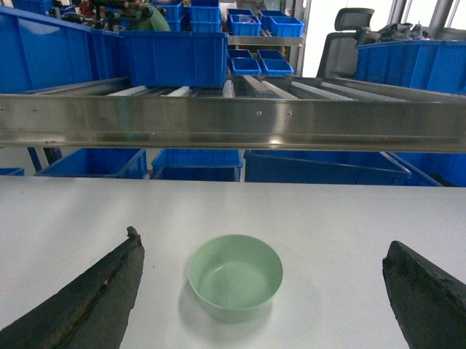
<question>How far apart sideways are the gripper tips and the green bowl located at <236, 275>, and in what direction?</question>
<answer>It's 0.7in to the left.</answer>
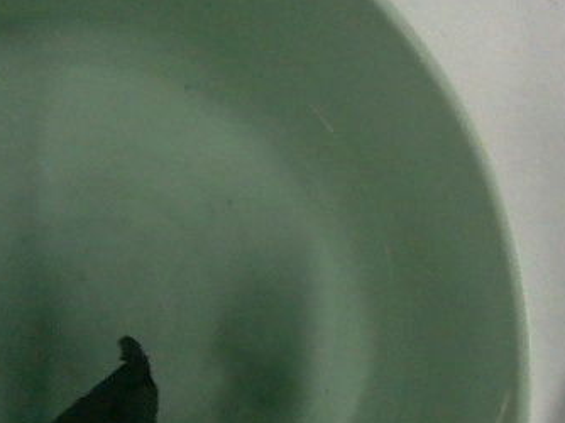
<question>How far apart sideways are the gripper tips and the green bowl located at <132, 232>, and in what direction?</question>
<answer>It's 1.8in to the left.</answer>
